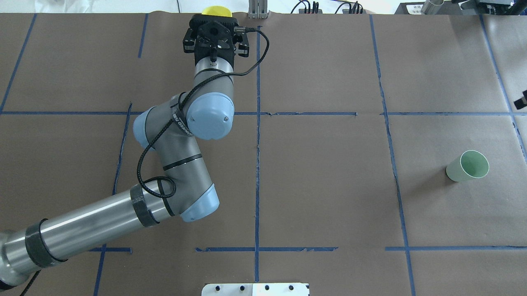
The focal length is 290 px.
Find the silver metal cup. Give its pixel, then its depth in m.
(427, 8), 1.079 m
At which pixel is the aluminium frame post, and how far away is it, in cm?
(258, 9), 99.3 cm
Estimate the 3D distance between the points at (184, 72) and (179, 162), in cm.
52.4
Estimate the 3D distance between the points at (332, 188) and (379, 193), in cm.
13.3
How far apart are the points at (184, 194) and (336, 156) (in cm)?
49.6
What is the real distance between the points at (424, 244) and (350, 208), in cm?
20.9
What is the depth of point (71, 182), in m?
0.814
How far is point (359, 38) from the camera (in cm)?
100.3
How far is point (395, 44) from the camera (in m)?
0.991
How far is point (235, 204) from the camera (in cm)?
79.5
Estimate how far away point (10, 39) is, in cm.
98.3
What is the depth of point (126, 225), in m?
0.495
